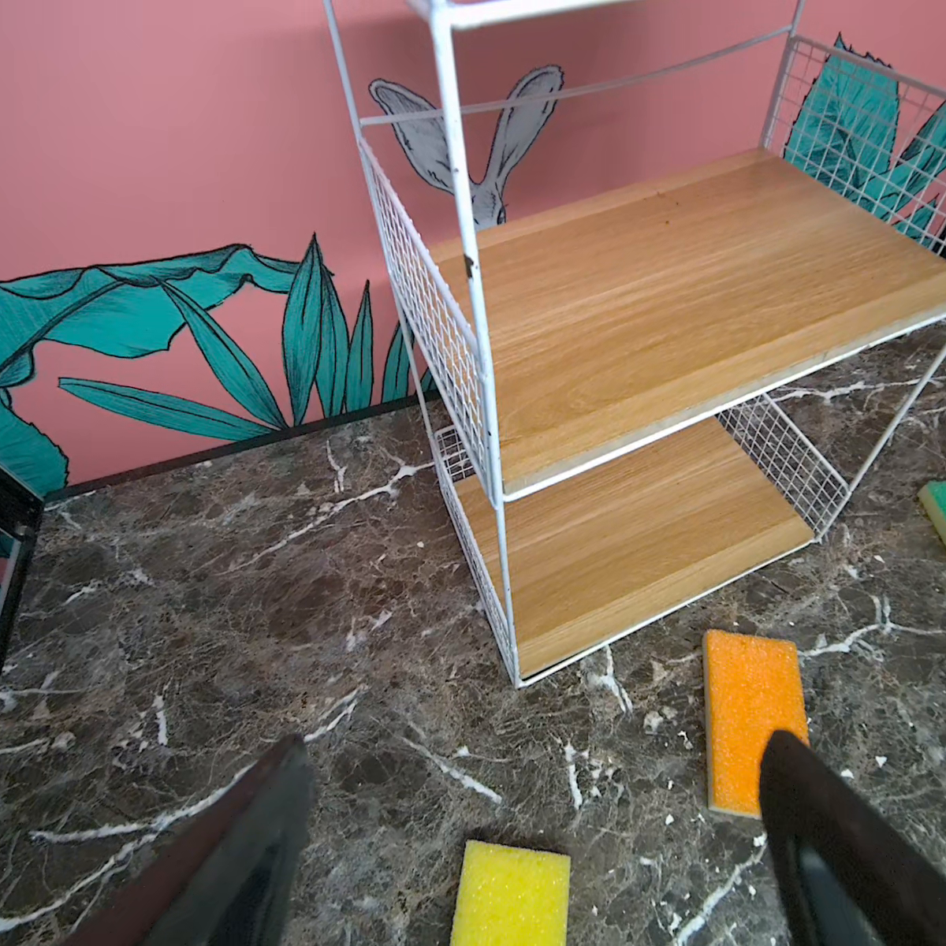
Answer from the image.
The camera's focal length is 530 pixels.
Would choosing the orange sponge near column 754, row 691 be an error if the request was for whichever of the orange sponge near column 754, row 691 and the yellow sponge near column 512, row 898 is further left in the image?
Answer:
yes
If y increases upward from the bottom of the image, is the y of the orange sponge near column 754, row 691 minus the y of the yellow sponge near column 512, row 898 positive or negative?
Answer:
positive
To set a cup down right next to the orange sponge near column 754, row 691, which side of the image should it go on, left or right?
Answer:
right
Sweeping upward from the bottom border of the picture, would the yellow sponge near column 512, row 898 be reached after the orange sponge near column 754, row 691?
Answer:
no
